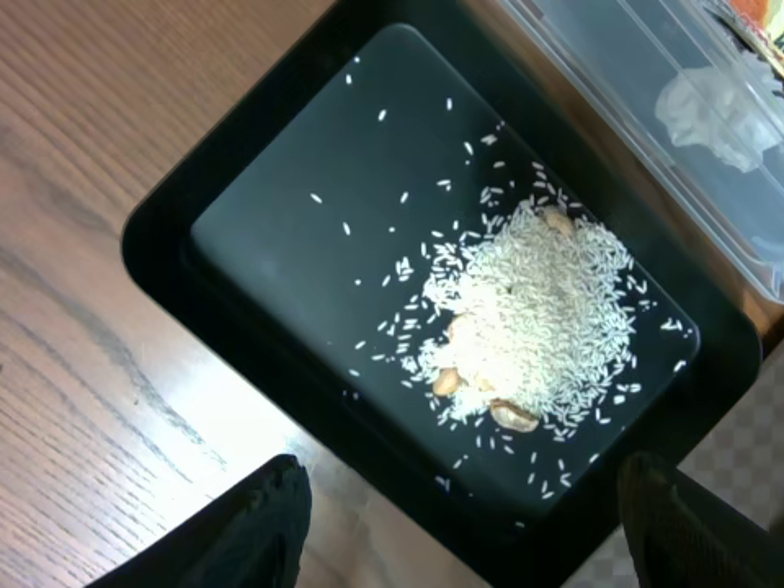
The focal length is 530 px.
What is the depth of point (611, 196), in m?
0.28
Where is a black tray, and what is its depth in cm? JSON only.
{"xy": [244, 255], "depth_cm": 27.0}
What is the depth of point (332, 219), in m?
0.27
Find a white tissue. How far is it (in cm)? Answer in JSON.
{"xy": [711, 116], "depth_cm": 23.6}
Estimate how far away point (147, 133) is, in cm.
26.1
